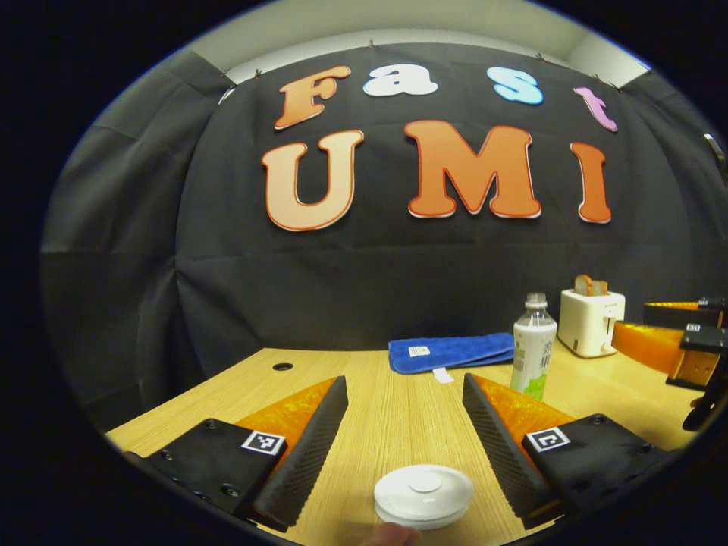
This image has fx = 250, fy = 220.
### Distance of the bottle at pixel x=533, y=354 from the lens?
22.8 cm, roughly.

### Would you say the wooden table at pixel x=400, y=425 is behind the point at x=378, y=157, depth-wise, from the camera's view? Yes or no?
no

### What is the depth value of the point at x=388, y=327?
About 65.5 cm.

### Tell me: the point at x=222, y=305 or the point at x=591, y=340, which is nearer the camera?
The point at x=591, y=340, I think.

